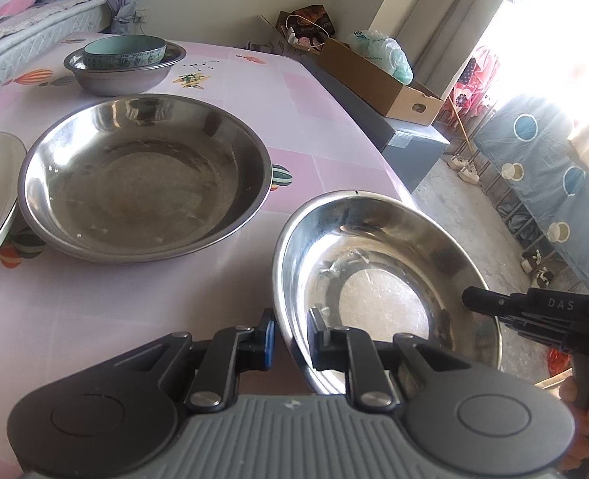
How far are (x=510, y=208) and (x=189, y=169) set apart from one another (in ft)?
7.62

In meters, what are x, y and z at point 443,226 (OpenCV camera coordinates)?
(0.758, -0.070, 1.333)

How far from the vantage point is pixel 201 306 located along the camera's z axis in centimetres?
16.5

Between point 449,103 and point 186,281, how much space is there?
2.53m

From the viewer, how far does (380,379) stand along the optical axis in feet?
0.22

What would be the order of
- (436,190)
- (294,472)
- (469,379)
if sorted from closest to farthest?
1. (294,472)
2. (469,379)
3. (436,190)

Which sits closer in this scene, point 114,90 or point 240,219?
point 240,219

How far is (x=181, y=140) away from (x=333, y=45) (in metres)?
0.86

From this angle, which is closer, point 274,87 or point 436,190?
point 274,87

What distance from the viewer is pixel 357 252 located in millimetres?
220

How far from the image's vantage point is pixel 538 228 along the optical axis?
5.028 ft

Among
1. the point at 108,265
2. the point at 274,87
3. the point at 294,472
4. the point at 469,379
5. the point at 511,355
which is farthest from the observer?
the point at 511,355

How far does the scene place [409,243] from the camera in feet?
0.76

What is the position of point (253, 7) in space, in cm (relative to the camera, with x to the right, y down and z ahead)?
(-24.6, -144.6, 136.0)

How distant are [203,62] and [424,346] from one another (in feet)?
1.71

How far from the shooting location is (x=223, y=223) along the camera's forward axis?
191 millimetres

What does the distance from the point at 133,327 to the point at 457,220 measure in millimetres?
1663

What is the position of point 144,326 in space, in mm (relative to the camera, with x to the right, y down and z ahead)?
(-86, 49, 144)

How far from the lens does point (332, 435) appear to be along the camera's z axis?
0.05m

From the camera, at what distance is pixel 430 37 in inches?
41.37

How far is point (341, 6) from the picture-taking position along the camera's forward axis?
128.9cm

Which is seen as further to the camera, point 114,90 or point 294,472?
point 114,90

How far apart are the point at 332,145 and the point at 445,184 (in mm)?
1669
